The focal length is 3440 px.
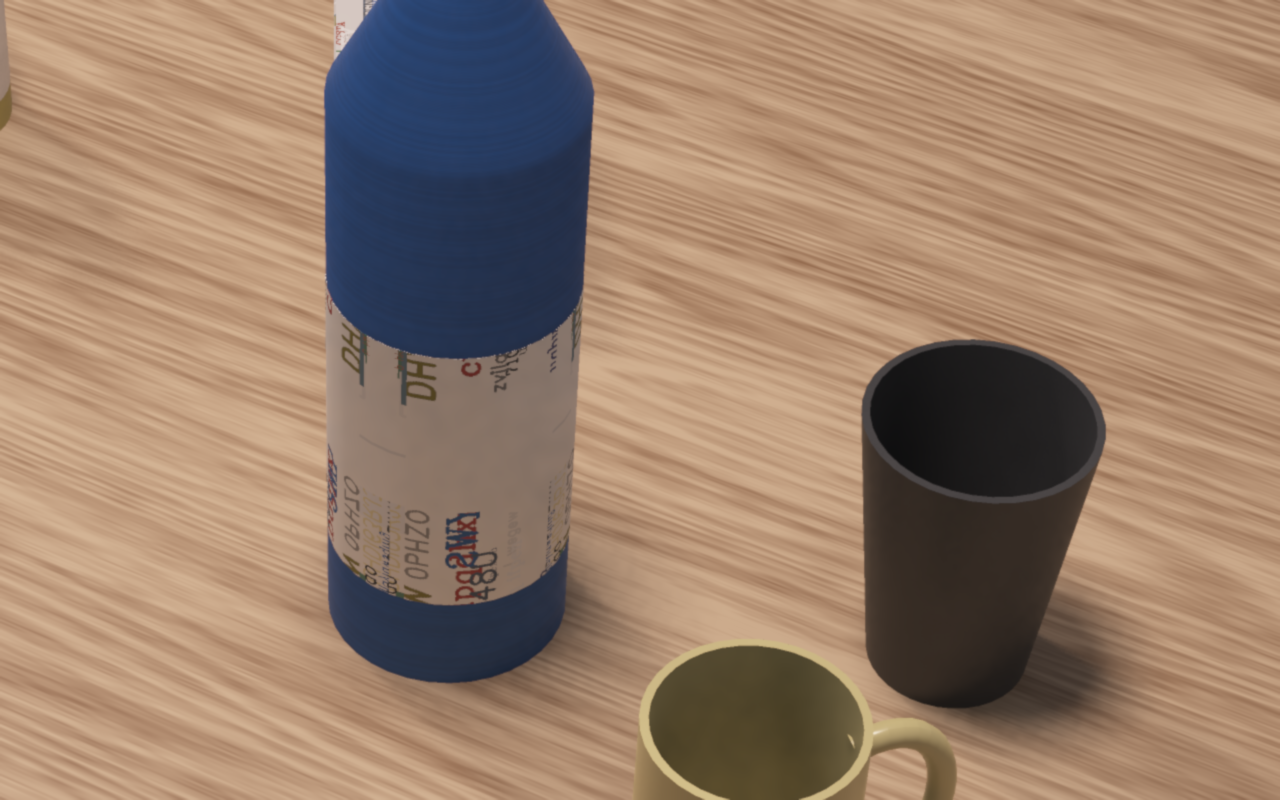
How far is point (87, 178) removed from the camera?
1.448m

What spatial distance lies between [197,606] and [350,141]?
0.239 m

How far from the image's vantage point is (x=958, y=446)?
124.6cm

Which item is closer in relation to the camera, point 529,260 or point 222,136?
point 529,260

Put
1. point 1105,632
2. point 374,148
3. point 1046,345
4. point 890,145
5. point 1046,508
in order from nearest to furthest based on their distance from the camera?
point 374,148
point 1046,508
point 1105,632
point 1046,345
point 890,145

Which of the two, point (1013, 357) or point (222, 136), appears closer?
point (1013, 357)

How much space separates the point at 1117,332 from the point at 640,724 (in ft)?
1.320

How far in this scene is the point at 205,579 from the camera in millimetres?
1273

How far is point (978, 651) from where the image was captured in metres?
1.220

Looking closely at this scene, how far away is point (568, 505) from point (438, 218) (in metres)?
0.166

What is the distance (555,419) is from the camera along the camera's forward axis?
1181mm

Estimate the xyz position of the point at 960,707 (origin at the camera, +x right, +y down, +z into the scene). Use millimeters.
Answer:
(116, 111, 1245)

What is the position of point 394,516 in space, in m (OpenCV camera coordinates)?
(-0.085, 0.040, 1.190)

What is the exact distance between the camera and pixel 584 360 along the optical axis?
4.520 feet

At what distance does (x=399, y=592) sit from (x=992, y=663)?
0.699 ft

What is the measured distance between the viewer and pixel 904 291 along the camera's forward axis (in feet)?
4.663

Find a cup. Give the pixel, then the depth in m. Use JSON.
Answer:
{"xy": [957, 549], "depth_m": 1.179}

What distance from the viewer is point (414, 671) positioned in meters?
1.238
